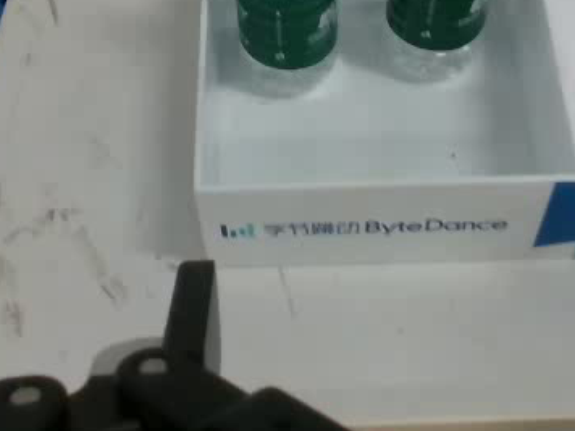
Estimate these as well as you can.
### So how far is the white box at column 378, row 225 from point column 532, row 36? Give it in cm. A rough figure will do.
Straight line: 16cm.

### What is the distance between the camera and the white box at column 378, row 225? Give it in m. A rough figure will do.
Roughly 0.51m from the viewpoint.

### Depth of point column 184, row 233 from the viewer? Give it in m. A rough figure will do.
Approximately 0.56m.

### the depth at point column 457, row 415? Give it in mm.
Its depth is about 492mm.

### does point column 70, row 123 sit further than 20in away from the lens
yes

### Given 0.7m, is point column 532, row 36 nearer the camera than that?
yes

